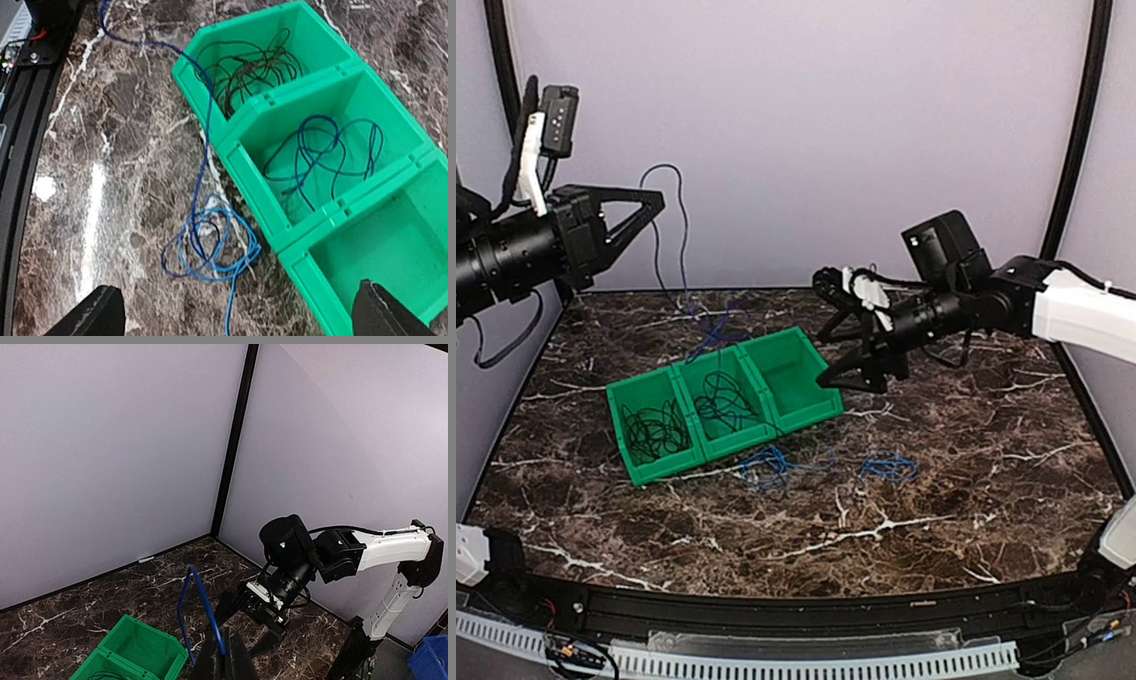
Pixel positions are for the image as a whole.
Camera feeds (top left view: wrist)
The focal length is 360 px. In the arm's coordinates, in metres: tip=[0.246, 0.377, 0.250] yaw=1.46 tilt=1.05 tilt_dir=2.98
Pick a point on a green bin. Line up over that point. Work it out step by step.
Green bin: at (394, 249)
Spot straight below the gripper: (220, 329)
Gap right in the image ≈ 0.179 m
Gap up in the image ≈ 0.070 m
Image right, in the arm's axes = (cos(yaw), sin(yaw)) = (cos(1.46), sin(1.46)) = (0.111, 0.994)
Image up, in the arm's axes = (-sin(yaw), cos(yaw)) = (-0.994, 0.111)
Move = gap right × image right + gap up × image up = 0.179 × (0.111, 0.994) + 0.070 × (-0.994, 0.111) = (-0.050, 0.186) m
Target = tip + move = (0.246, 0.377) + (-0.050, 0.186) = (0.196, 0.563) m
Length of the move = √((-0.050)² + 0.186²) = 0.193 m
Lined up already (within 0.02 m)? 0.193 ≥ 0.02, so no
